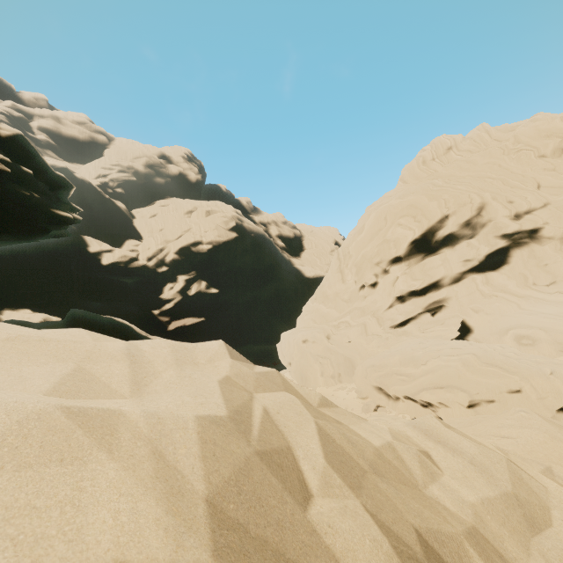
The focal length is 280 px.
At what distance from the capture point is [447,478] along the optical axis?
2289 mm

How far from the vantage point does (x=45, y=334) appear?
216 centimetres

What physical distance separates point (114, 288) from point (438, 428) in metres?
57.6

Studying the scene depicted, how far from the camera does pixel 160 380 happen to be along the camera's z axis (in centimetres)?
203

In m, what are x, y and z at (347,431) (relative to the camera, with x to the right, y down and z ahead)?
(0.54, 1.22, 2.28)

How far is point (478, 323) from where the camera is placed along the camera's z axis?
25438 mm

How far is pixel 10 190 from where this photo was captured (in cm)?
980

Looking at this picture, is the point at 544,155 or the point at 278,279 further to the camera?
the point at 278,279

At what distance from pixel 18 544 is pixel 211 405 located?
1014 mm

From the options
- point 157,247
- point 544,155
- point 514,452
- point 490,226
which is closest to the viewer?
point 514,452

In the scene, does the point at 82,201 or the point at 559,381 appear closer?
the point at 559,381

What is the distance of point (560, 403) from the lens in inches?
589

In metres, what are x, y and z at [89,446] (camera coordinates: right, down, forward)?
(-0.71, 0.61, 1.04)

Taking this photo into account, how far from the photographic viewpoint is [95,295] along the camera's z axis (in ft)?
155

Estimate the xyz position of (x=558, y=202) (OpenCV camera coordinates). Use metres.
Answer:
(26.94, -7.67, 27.41)

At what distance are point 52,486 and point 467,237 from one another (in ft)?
111

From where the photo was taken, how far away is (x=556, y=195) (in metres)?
28.8

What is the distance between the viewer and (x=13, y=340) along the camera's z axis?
198cm

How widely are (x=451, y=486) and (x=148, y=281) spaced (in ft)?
192

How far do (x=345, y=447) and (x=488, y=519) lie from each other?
1.19 m

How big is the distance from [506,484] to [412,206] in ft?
103

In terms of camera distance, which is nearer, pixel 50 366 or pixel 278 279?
pixel 50 366

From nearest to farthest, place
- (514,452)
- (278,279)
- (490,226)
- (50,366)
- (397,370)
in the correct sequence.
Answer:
(50,366)
(514,452)
(397,370)
(490,226)
(278,279)
